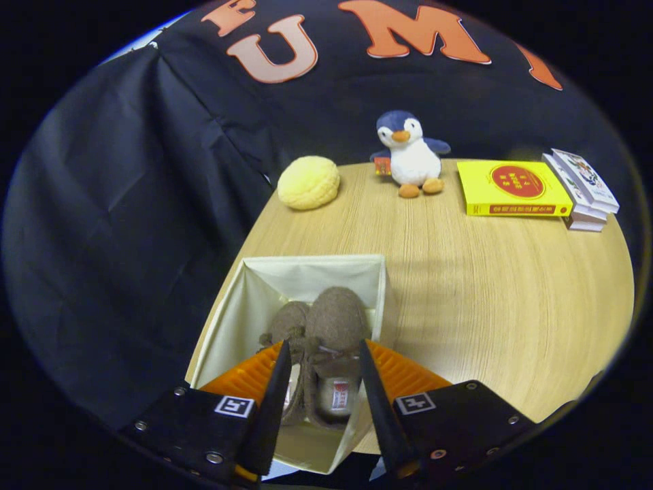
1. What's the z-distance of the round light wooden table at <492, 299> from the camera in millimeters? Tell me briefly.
The camera is 280 millimeters from the round light wooden table at <492, 299>.
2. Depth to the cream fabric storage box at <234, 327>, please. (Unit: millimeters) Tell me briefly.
Around 271 millimeters.
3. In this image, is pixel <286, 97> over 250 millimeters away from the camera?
Yes
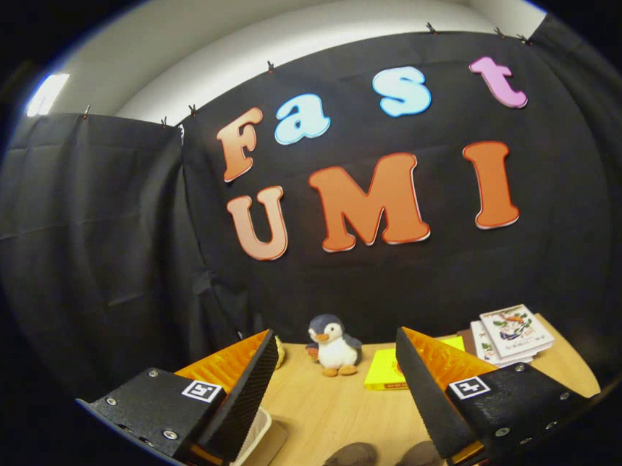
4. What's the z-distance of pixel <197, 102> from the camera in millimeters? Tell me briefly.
The camera is 1098 millimeters from pixel <197, 102>.
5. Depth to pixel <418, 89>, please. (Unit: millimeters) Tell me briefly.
Around 573 millimeters.
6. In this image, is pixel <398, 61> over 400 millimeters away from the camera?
Yes
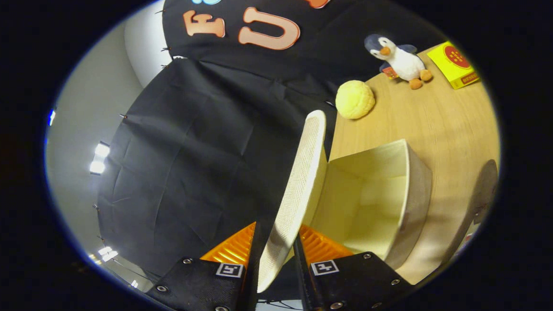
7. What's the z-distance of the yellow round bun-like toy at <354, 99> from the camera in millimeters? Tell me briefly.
The camera is 464 millimeters from the yellow round bun-like toy at <354, 99>.
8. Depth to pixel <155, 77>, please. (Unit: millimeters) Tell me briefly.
Around 763 millimeters.
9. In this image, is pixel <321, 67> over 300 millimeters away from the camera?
Yes
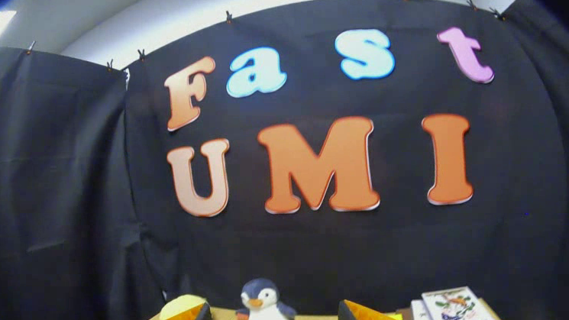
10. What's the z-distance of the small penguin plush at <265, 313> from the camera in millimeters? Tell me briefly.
The camera is 525 millimeters from the small penguin plush at <265, 313>.
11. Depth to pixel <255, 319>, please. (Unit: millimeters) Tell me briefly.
Around 521 millimeters.
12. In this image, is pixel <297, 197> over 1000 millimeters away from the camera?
No
